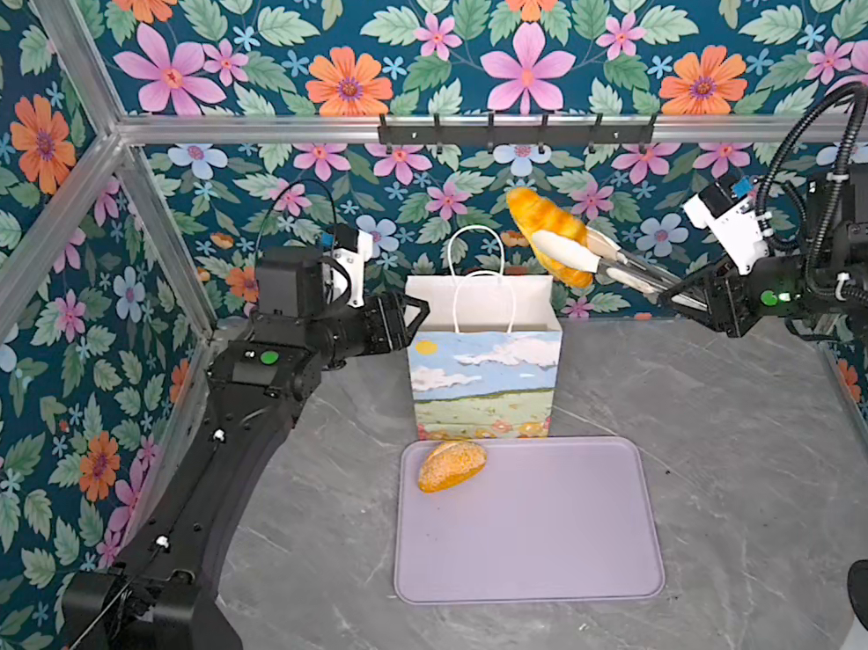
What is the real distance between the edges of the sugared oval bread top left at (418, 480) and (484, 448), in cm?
11.2
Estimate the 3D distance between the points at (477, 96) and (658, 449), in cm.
61.1
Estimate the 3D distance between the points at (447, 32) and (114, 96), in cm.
48.9
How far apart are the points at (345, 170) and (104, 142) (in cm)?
34.3
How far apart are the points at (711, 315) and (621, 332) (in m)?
0.58
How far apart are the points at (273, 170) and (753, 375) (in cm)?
88.4
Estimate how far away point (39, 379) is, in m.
0.83
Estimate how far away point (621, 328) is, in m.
1.22
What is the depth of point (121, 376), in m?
1.02
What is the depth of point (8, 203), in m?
0.77
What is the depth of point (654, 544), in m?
0.94
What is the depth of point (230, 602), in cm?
90.4
